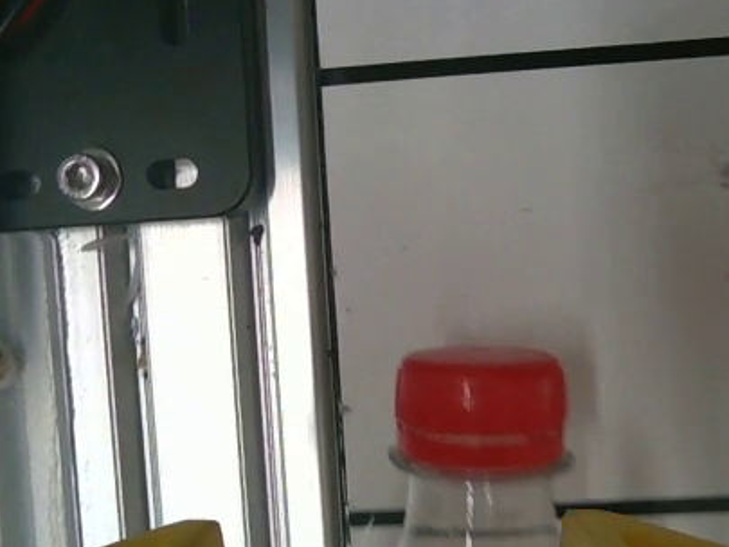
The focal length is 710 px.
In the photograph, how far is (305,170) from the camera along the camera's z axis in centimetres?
15.9

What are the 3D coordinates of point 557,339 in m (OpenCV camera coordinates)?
(0.042, 0.015, 0.156)

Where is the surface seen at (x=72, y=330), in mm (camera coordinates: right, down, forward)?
(-67, 13, 164)

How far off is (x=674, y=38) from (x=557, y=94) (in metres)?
0.03

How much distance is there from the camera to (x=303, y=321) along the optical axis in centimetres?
16.0

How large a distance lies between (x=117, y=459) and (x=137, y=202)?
0.06 m

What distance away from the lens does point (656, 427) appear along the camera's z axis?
6.07 inches

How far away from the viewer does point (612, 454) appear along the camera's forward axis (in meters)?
0.15

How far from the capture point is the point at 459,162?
157 mm

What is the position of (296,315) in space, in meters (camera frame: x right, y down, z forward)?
(-0.015, 0.010, 0.160)

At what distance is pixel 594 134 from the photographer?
0.15m

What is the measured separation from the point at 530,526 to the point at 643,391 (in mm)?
39

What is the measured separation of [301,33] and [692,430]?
0.12 metres

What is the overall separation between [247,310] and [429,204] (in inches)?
1.86

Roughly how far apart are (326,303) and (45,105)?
7.5 centimetres

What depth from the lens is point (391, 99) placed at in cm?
15.8

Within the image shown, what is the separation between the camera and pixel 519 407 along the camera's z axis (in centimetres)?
11.7

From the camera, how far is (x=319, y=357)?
160 millimetres
